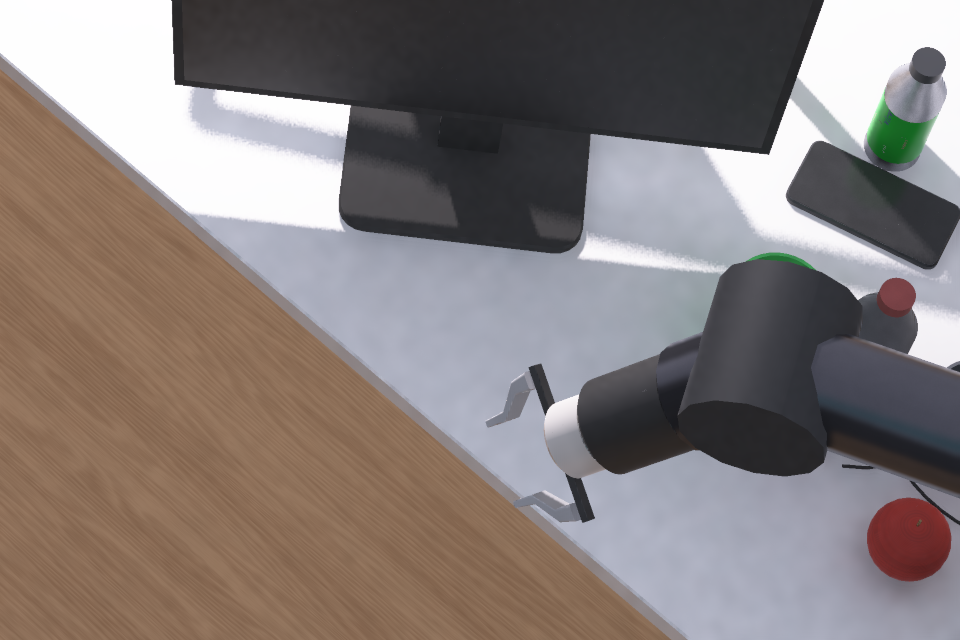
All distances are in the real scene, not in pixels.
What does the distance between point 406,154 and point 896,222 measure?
44.7cm

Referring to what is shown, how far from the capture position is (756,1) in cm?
220.8

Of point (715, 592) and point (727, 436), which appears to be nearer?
point (727, 436)

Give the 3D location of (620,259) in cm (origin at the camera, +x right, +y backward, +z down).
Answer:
(12.6, -246.0, -5.4)

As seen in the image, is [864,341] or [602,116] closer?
[864,341]

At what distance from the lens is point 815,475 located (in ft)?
7.819

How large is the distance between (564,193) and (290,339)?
0.818 m

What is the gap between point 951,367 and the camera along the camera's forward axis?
2348 millimetres

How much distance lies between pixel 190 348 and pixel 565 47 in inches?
40.68

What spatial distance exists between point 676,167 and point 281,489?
823mm

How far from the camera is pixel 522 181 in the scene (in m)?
2.475

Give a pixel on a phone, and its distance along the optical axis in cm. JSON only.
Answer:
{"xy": [873, 204], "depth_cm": 249.6}

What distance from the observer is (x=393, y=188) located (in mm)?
2461

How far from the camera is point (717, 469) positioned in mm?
2378

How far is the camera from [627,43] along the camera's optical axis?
228.1 cm

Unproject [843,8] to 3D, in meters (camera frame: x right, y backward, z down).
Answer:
(0.343, -2.596, -0.294)

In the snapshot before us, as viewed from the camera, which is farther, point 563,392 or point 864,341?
point 563,392

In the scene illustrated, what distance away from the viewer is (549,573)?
3122 mm
